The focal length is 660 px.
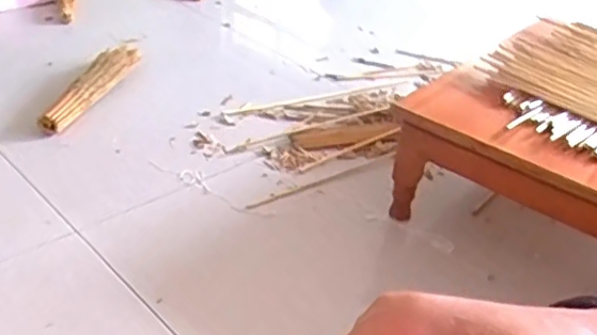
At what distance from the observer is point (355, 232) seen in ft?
3.930

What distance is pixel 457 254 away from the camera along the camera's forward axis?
114.6 cm

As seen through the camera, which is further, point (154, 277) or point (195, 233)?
point (195, 233)

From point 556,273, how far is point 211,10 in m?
1.372

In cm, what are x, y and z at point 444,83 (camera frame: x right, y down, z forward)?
(26.0, -14.9, 117.1)

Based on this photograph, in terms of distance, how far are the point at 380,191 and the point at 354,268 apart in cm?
20.8

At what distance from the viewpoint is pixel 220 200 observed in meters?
1.259

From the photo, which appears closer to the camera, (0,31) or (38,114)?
(38,114)

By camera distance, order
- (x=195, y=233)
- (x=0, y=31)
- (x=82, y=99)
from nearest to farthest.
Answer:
1. (x=195, y=233)
2. (x=82, y=99)
3. (x=0, y=31)

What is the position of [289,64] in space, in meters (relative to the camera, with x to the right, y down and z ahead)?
(-0.023, -0.274, 1.755)

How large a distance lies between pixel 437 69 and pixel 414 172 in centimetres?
69.0

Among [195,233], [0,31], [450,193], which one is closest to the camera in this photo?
[195,233]

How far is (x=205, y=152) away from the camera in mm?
1388

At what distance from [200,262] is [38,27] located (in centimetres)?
108.9

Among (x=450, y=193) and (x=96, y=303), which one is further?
(x=450, y=193)

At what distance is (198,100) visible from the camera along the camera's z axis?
1596 mm

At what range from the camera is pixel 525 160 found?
999 mm

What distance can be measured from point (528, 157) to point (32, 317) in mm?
779

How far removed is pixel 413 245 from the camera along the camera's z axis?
1.162 m

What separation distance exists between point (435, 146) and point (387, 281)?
0.782 ft

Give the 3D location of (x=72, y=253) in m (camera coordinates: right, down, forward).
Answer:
(-0.377, 0.143, 1.111)

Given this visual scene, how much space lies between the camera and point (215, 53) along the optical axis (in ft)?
5.911

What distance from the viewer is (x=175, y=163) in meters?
1.335
